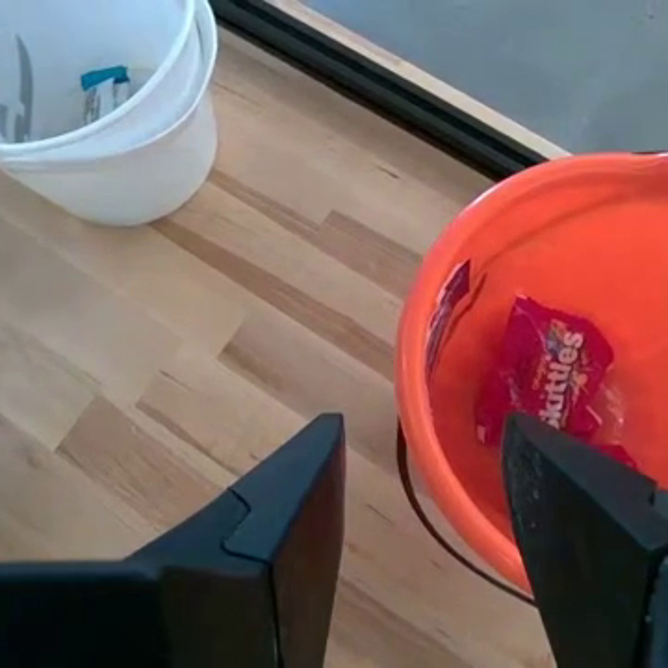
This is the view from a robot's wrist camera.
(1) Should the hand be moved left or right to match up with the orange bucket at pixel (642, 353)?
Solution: Right
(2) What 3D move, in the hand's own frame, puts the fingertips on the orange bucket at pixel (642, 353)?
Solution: Right by 12.8 cm, down by 6.4 cm, forward by 19.5 cm
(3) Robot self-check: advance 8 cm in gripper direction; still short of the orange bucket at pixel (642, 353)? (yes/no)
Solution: Yes
